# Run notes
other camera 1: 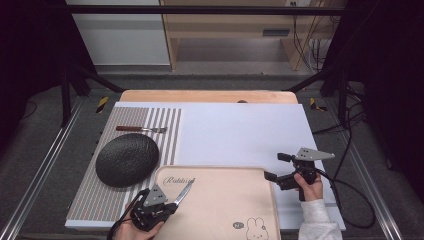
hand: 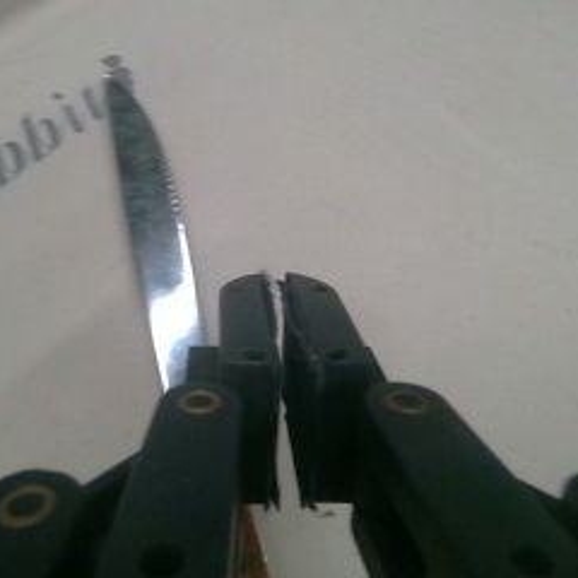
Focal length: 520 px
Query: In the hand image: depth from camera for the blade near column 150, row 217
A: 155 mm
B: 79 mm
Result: A
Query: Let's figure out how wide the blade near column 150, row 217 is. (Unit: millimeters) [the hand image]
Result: 15 mm
